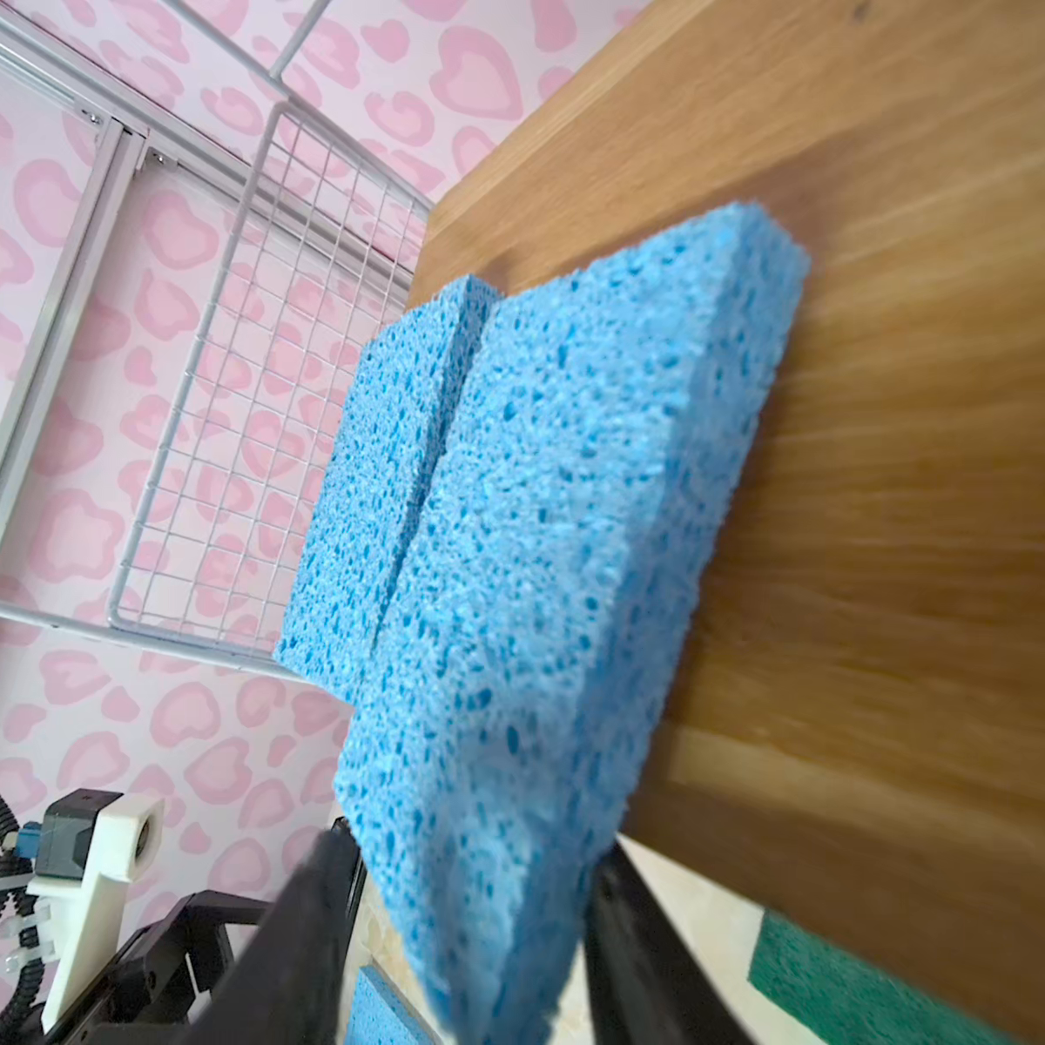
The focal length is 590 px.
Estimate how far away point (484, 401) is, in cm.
13.2
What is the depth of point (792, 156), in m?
0.106
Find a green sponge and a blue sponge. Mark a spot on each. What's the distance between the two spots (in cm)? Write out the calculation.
Green sponge: pixel (855, 1007), depth ≈ 24.6 cm
Blue sponge: pixel (402, 397), depth ≈ 18.2 cm
Offset across the image ≈ 29.2 cm
Depth offset = 24.6 − 18.2 = 6.4 cm
Distance = √(offset across the image² + depth offset²) = √(29.2² + 6.4²) = 29.9 cm
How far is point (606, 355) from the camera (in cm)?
10.0
